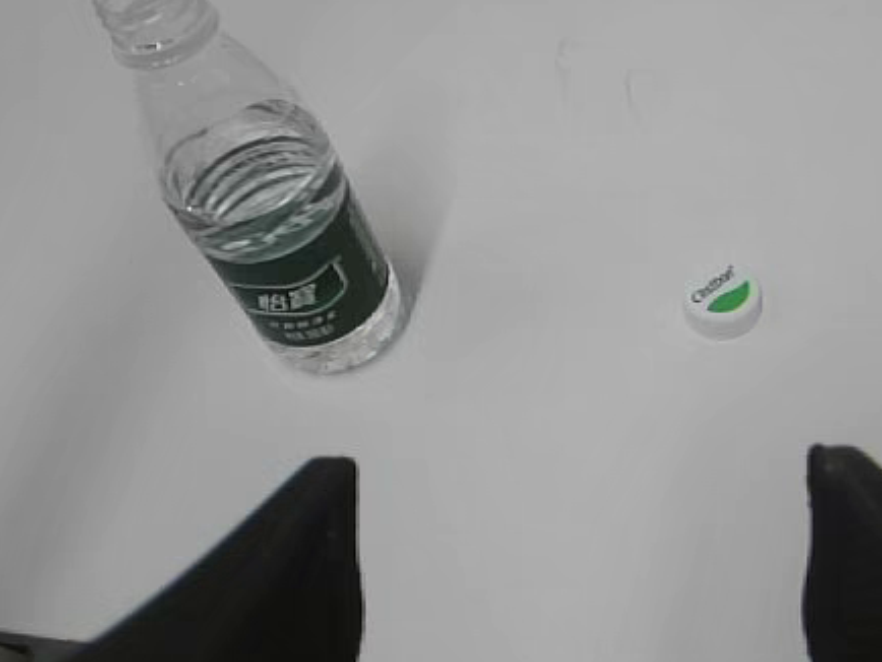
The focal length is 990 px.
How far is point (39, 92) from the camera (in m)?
0.535
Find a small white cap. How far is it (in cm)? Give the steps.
Position in the image: (724, 299)
Endpoints: (685, 301), (761, 301)
Apparent size = 761 − 685 = 76 px
True size ≈ 2.9 cm
Depth = focal length × true size ÷ apparent size = 990 × 2.9 ÷ 76 = 37.8 cm
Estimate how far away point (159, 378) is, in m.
0.415
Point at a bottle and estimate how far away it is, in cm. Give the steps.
Position in the image: (250, 173)
Endpoints: (167, 202), (319, 126)
Apparent size = √((319 − 167)² + (202 − 126)²) = 170 px
True size ≈ 5.5 cm
Depth = focal length × true size ÷ apparent size = 990 × 5.5 ÷ 170 = 32.0 cm
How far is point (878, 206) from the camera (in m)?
0.426
